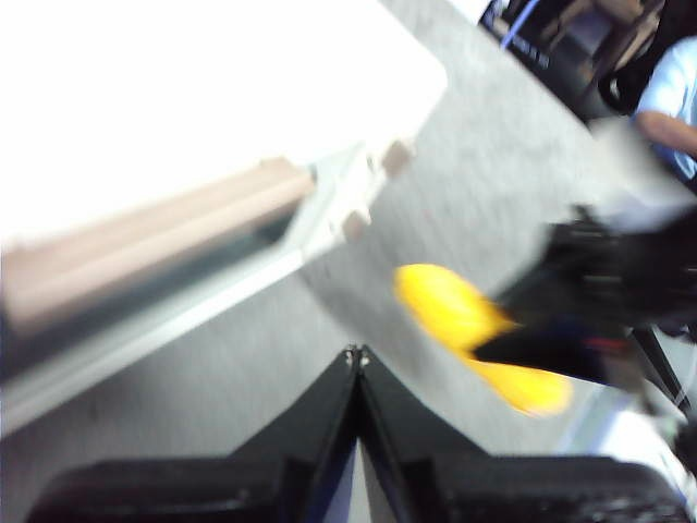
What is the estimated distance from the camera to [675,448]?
497 millimetres

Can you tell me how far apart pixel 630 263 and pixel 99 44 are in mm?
281

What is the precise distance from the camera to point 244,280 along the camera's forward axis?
1.187ft

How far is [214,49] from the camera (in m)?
0.249

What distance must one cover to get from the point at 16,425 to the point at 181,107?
0.201 m

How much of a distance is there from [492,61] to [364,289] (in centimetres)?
57.1

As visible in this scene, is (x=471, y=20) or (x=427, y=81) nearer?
(x=427, y=81)

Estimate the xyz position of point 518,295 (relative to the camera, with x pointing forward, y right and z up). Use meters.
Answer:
(0.292, 0.096, -0.020)

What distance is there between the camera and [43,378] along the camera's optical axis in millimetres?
265

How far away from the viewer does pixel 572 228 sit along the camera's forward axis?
0.300m

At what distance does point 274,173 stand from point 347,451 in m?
0.153

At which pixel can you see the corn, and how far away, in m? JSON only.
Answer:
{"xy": [448, 304], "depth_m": 0.300}

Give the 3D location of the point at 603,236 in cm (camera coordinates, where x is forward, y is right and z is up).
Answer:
(27.9, 13.9, 1.4)

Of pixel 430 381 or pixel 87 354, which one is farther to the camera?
pixel 430 381

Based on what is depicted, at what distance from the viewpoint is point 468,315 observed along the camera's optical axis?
29.3cm

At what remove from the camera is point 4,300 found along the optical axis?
15.6cm

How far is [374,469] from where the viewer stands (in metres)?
0.099

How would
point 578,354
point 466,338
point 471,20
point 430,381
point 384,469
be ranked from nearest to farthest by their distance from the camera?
point 384,469, point 578,354, point 466,338, point 430,381, point 471,20
